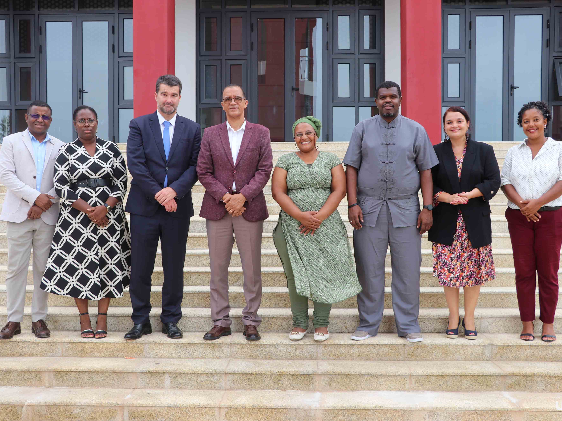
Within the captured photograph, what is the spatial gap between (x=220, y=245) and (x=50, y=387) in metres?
1.60

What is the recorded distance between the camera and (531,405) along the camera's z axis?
3009 millimetres

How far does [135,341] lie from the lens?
356 centimetres

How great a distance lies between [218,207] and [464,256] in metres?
1.98

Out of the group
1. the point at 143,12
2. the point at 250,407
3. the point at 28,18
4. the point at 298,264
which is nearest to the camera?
the point at 250,407

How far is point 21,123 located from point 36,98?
66 cm

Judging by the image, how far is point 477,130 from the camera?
9775 millimetres

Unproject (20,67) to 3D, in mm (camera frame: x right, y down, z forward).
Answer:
(-5644, -3107, 9844)

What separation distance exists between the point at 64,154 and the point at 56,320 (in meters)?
1.41

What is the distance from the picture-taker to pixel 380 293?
12.1ft

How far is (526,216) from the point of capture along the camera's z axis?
360 centimetres

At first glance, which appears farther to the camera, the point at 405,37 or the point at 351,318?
the point at 405,37

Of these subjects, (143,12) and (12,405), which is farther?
(143,12)

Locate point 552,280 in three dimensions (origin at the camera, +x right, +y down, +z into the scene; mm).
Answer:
(2123, 547, 3567)

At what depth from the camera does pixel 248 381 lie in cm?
327

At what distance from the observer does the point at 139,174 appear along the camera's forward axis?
11.7 ft

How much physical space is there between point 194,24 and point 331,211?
24.5 feet

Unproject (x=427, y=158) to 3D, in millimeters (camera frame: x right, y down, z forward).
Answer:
(1164, -412, 3616)

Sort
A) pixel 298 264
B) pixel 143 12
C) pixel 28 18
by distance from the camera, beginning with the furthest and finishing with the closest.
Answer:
pixel 28 18 → pixel 143 12 → pixel 298 264

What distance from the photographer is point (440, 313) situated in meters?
3.86

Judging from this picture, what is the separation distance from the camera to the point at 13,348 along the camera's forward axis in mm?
3577

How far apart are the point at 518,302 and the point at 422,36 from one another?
194 inches
